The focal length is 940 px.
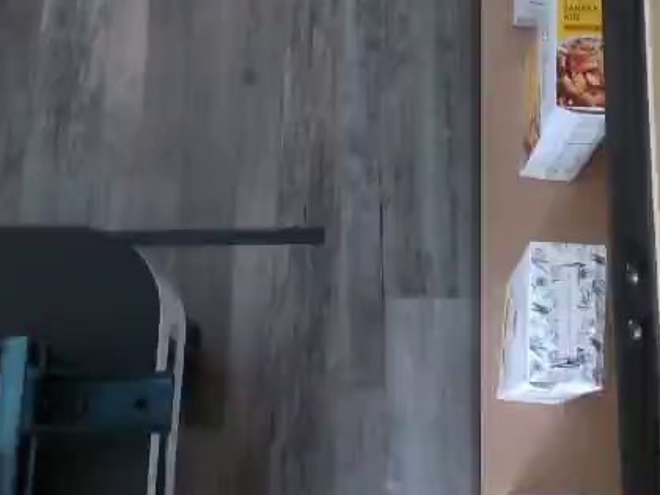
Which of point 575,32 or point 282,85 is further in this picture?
point 282,85

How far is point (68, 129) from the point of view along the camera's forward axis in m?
1.129

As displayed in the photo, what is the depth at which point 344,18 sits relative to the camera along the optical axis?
1.129 meters

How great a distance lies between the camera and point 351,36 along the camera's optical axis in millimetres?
1123

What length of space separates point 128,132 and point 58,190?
0.336 ft

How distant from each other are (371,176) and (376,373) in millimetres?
223

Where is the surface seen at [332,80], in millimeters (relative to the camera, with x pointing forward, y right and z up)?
(1111, 3, 196)

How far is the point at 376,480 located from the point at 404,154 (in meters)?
0.361

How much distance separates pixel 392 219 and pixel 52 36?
46.8 cm

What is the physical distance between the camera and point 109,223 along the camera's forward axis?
43.21 inches

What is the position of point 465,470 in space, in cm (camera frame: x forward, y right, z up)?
(99.8, 14.3, -23.4)

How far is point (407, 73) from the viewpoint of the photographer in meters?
1.107

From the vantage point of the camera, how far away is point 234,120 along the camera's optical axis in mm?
1110

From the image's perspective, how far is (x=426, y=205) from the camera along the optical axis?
1.068 m

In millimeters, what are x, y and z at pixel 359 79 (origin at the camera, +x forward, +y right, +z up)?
(1109, 34, 198)

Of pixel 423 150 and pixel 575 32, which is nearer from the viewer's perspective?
pixel 575 32

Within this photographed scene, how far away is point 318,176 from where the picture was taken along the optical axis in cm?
108.6

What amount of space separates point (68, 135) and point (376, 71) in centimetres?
36.9

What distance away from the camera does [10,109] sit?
1.141m

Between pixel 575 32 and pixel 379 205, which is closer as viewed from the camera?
pixel 575 32

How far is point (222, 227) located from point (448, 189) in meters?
0.261
